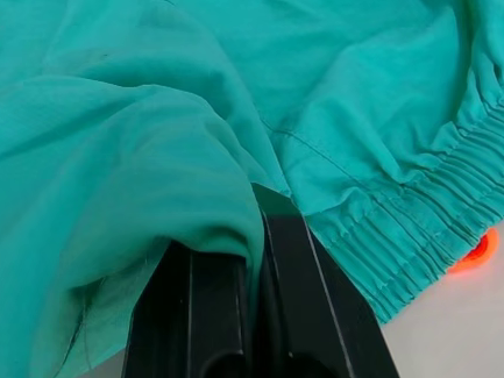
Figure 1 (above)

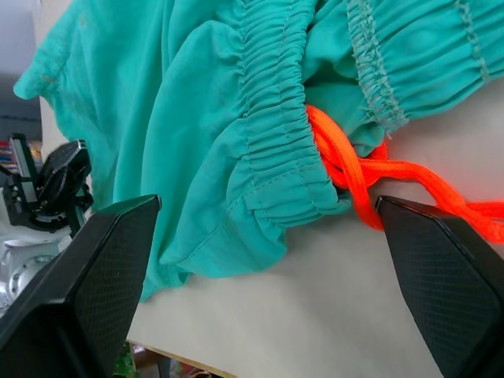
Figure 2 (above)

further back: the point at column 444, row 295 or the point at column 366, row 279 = the point at column 366, row 279
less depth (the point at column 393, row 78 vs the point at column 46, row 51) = the point at column 393, row 78
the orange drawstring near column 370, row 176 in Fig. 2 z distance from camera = 9 cm
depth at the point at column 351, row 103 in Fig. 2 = 9 cm
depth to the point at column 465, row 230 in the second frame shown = 7 cm
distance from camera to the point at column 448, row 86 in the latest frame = 8 cm
